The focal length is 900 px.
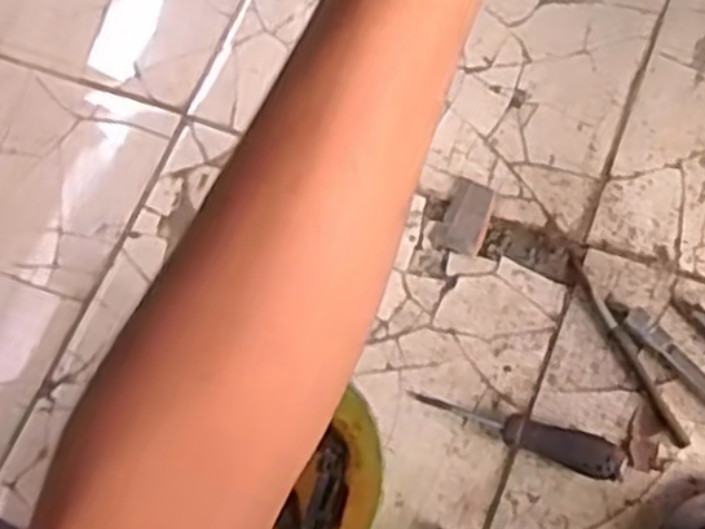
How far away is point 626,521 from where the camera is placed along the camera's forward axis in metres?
0.65

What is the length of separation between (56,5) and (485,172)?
1.468 ft

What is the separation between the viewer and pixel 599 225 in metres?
0.73

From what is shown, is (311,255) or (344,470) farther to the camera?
(344,470)

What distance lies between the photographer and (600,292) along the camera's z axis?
0.71 meters

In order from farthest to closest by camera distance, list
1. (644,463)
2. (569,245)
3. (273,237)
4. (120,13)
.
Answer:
(120,13) > (569,245) > (644,463) > (273,237)

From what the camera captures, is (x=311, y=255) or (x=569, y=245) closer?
(x=311, y=255)

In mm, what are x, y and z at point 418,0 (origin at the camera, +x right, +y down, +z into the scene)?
(20, -79, 265)

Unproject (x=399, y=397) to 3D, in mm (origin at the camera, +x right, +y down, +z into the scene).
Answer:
(39, 107, 728)

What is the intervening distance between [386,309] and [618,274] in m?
0.20

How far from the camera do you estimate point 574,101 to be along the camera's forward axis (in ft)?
2.53

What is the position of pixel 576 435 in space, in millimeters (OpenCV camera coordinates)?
(173, 132, 685)

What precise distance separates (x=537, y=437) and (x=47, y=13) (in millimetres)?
607

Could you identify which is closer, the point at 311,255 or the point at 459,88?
the point at 311,255

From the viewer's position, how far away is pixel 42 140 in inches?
33.87

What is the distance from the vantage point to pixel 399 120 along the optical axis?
11.01 inches

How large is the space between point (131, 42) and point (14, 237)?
21.2cm

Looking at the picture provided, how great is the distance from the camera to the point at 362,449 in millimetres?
712

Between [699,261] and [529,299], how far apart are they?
14.2 cm

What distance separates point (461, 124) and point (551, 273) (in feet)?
0.53

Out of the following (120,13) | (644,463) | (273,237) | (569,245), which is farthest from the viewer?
(120,13)

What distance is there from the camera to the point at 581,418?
68.8cm

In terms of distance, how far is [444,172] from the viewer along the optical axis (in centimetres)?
78.3
